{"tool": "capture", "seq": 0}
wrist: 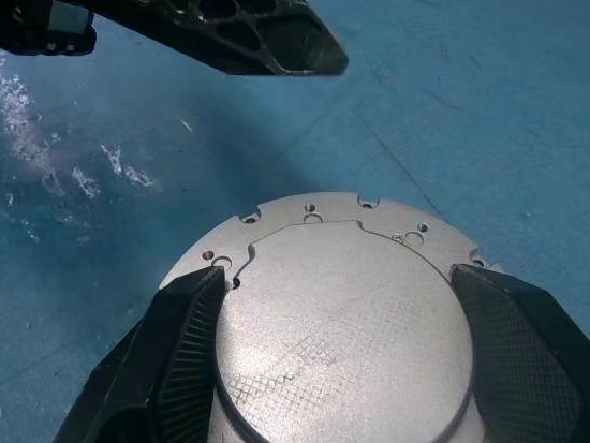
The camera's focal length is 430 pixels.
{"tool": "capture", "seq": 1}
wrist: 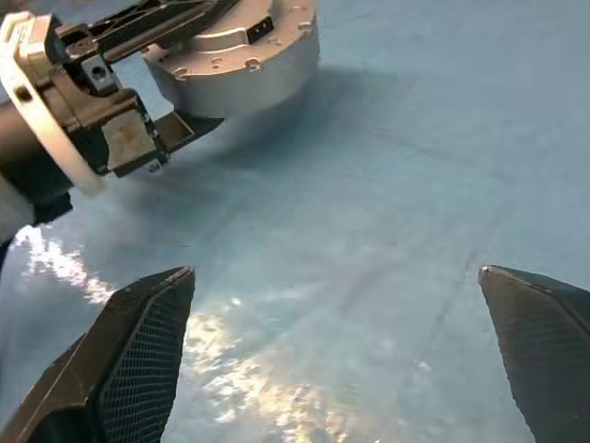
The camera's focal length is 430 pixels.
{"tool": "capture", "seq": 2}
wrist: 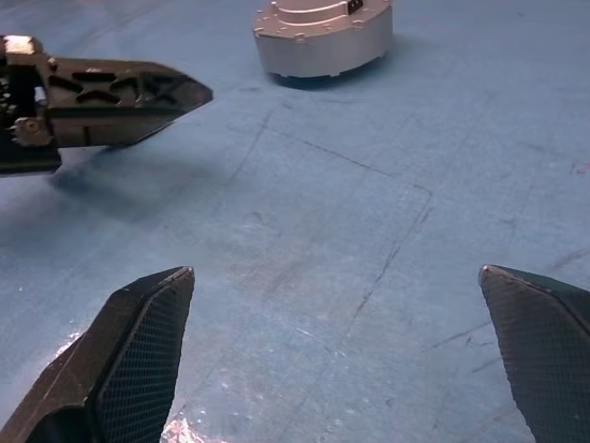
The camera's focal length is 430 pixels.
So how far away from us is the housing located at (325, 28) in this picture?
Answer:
The housing located at (325, 28) sits about 263 mm away.
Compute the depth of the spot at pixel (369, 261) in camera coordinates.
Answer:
It's about 172 mm away.
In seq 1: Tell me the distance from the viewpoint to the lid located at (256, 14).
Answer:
About 204 mm from the camera.
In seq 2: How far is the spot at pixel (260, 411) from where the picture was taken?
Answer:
It's 133 mm away.
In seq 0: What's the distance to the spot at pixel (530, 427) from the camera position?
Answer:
It's roughly 68 mm from the lens.
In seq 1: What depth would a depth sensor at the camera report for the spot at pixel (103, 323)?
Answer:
Roughly 71 mm from the viewpoint.
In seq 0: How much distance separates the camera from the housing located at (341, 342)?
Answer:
Depth: 88 mm.
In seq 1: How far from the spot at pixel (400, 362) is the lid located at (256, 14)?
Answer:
Estimated: 167 mm.
